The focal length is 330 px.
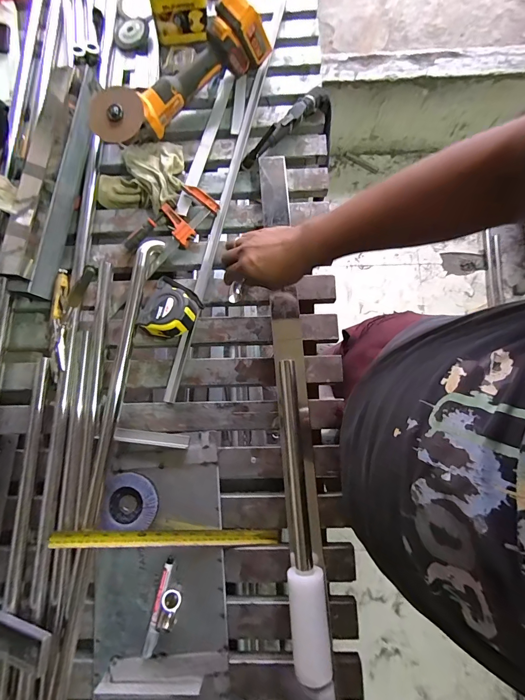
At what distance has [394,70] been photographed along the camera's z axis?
127.7cm

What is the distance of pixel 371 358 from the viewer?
56.5cm

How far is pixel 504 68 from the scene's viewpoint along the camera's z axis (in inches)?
48.83

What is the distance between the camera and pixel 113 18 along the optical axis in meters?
0.70

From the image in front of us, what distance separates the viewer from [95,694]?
18.37 inches

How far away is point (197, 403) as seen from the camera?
0.57 m

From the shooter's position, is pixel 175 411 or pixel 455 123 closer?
pixel 175 411

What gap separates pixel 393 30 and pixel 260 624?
2170mm

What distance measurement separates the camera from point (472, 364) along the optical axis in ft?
0.96

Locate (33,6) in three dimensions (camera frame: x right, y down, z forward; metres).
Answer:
(-0.510, -0.765, 0.735)

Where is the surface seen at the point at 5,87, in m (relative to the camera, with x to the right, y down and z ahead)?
(-0.549, -0.560, 0.704)

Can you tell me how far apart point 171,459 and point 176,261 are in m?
0.35

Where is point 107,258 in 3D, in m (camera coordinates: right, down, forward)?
(-0.294, -0.174, 0.625)

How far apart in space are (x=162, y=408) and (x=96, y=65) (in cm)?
73.4

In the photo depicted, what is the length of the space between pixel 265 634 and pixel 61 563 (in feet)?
1.08

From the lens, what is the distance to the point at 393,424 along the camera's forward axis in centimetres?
32.7

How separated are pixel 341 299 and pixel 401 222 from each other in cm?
111.3

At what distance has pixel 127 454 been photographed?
54.4 centimetres

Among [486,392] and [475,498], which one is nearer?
[475,498]

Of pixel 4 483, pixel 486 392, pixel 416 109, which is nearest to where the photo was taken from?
pixel 486 392

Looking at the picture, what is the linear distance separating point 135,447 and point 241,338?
0.25m

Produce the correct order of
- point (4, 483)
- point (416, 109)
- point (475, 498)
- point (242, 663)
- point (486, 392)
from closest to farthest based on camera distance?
1. point (475, 498)
2. point (486, 392)
3. point (242, 663)
4. point (4, 483)
5. point (416, 109)

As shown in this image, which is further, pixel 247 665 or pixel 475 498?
pixel 247 665
